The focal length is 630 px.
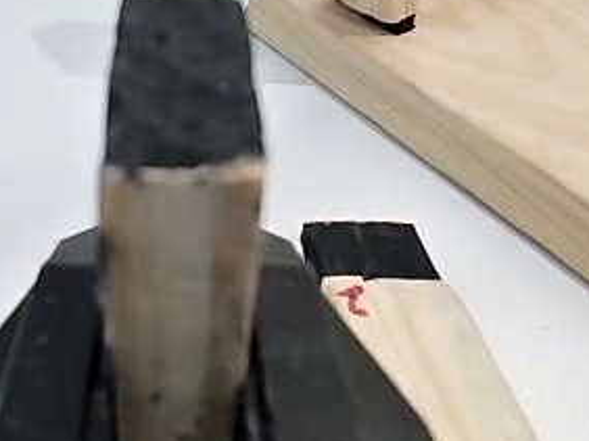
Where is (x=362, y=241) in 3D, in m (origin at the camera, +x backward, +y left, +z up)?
(-0.194, -0.019, -0.006)

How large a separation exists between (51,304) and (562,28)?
24.2 cm

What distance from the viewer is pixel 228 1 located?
6.5 cm

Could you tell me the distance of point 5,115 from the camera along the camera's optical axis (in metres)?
0.213

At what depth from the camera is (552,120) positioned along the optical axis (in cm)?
22.2

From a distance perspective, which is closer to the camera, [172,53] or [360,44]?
[172,53]

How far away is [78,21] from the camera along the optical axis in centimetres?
25.2

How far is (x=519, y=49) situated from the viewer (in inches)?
9.70

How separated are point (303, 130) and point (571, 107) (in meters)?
0.086

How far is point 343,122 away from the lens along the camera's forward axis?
237mm

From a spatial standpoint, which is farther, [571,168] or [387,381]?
[571,168]

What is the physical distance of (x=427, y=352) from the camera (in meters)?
0.152

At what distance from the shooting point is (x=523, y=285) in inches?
8.00

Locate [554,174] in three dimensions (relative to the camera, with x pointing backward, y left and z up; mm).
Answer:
(-206, -75, 14)

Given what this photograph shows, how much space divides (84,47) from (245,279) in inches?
8.55

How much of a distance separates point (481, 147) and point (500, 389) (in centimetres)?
9.2

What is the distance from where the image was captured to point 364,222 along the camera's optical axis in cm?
20.2

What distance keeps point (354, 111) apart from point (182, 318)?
19.6 cm

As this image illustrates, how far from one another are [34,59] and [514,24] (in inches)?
7.20

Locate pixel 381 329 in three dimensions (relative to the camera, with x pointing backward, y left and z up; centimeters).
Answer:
(-15.5, -2.0, -2.5)

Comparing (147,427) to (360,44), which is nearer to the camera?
(147,427)
